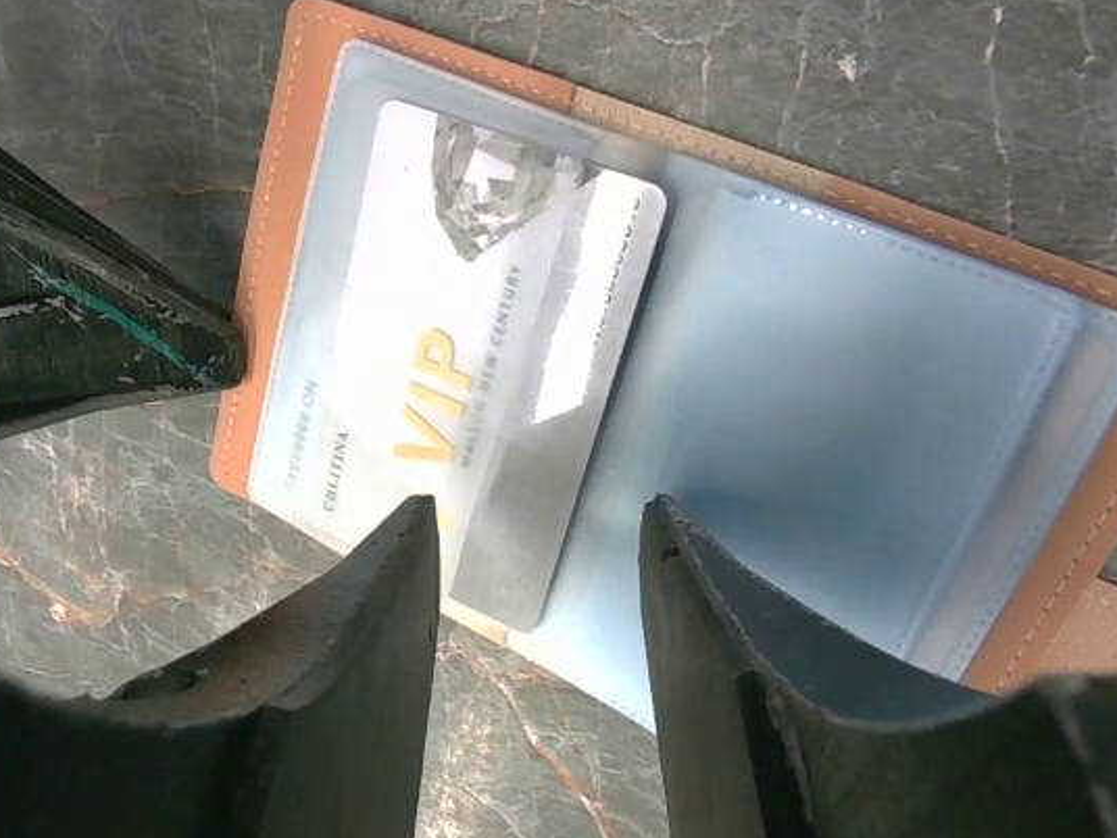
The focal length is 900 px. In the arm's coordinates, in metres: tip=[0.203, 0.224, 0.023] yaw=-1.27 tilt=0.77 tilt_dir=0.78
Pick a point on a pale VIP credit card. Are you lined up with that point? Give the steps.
Pale VIP credit card: at (447, 357)
Going straight down, the gripper lands at: (574, 488)
Gap right in the image ≈ -0.023 m
Gap up in the image ≈ 0.023 m
Image right, in the arm's axes = (cos(yaw), sin(yaw)) = (cos(-1.27), sin(-1.27)) = (0.296, -0.955)
Image up, in the arm's axes = (-sin(yaw), cos(yaw)) = (0.955, 0.296)
Move = gap right * image right + gap up * image up = -0.023 * (0.296, -0.955) + 0.023 * (0.955, 0.296) = (0.015, 0.029) m
Goal = tip + move = (0.203, 0.224) + (0.015, 0.029) = (0.218, 0.253) m
Length of the move = sqrt(0.015^2 + 0.029^2) = 0.033 m
Lined up (within 0.02 m)? 0.033 >= 0.02, so no
